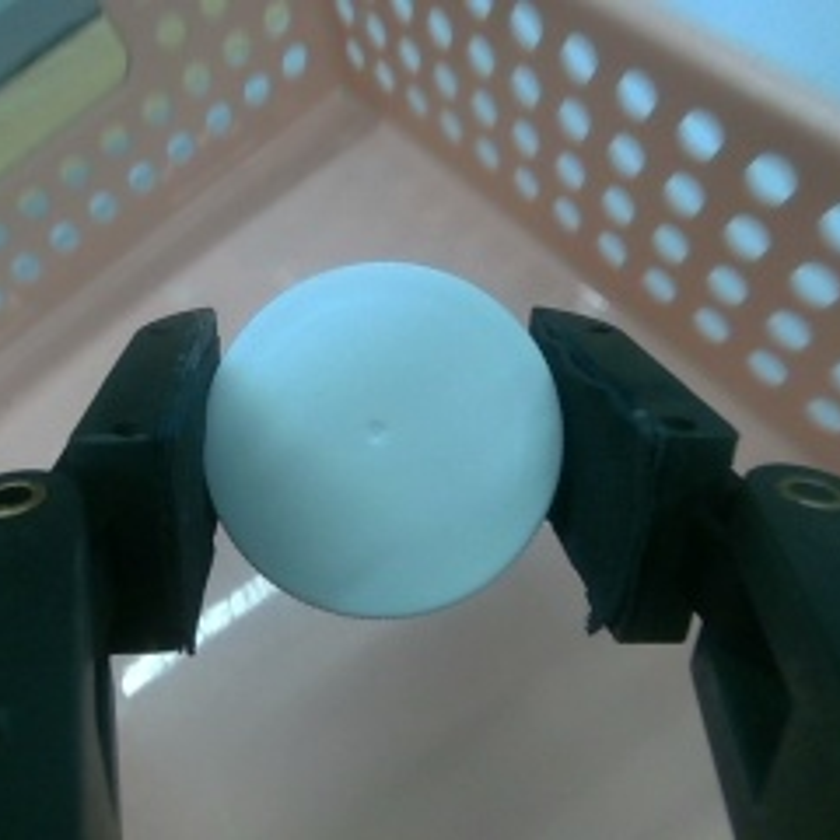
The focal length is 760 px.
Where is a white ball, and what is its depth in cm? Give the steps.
Position in the image: (383, 435)
Edges: (383, 264), (383, 617)
Size in pixels = 617 - 264 = 353 px
True size ≈ 4.4 cm
Distance from the camera = focal length × true size / size in pixels = 760 × 4.4 / 353 = 9.5 cm
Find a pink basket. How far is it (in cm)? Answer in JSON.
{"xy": [712, 194], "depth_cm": 14.5}
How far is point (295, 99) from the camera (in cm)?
23.5
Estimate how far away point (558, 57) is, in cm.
15.6
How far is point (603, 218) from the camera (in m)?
0.18
